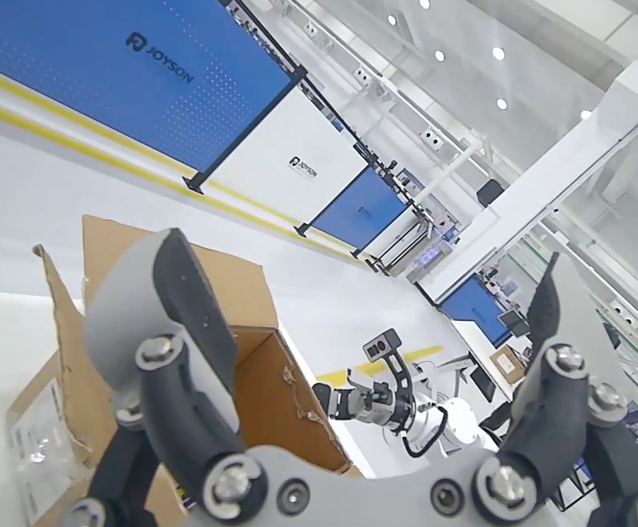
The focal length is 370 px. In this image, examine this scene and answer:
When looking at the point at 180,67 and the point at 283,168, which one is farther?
the point at 283,168

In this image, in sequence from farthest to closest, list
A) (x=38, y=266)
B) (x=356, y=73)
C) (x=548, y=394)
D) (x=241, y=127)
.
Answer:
(x=356, y=73) > (x=241, y=127) > (x=38, y=266) > (x=548, y=394)

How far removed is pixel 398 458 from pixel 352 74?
248.06 inches

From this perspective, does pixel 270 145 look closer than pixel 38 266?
No

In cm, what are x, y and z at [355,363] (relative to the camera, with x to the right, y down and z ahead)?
(28.7, 78.6, 291.2)

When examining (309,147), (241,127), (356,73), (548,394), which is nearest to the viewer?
(548,394)

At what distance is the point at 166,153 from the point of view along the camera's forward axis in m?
2.506

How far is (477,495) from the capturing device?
55mm

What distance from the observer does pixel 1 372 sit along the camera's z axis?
0.449 meters

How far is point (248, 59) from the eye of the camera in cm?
224.1

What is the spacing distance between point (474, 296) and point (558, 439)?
662.6 centimetres

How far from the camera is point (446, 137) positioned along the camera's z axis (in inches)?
257.02

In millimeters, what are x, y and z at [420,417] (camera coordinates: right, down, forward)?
(161, 247, 581)

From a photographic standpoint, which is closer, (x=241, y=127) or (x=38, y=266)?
(x=38, y=266)

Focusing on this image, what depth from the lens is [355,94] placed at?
6481 millimetres

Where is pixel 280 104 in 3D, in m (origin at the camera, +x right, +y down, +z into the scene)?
(-0.278, -1.142, 2.608)

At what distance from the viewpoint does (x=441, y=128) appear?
655.3 cm

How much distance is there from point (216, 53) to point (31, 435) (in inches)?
88.39

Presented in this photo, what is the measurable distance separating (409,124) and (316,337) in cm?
537.5

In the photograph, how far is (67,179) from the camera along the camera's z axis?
181.7 centimetres

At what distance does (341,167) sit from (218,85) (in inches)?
59.09

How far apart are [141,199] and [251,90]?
98.6cm

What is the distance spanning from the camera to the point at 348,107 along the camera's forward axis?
6.530 metres
